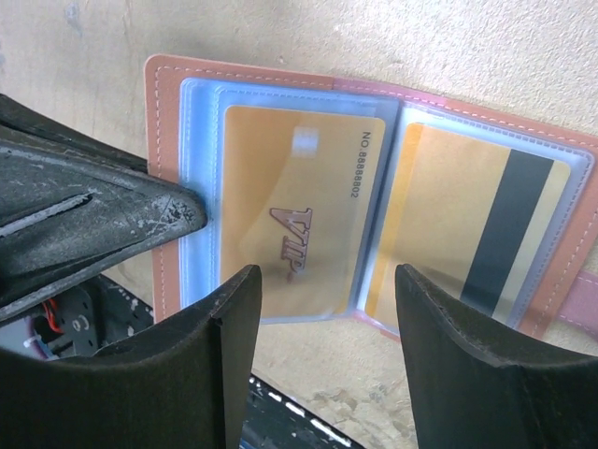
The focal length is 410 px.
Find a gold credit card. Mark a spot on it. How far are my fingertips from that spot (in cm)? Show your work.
Where the fingertips would meet: at (327, 273), depth ≈ 15.0 cm
Gold credit card: at (300, 156), depth ≈ 13.7 cm
Forward = object depth - fingertip depth = 13.7 - 15.0 = -1.3 cm
Right of the fingertips ≈ -0.9 cm
Down from the fingertips ≈ -4.0 cm
Straight-line distance = sqrt(forward^2 + right^2 + down^2) = sqrt((-1.3)^2 + (-0.9)^2 + (-4.0)^2) = 4.3 cm
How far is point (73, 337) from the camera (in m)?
0.36
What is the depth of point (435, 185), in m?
0.15
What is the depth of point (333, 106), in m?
0.13
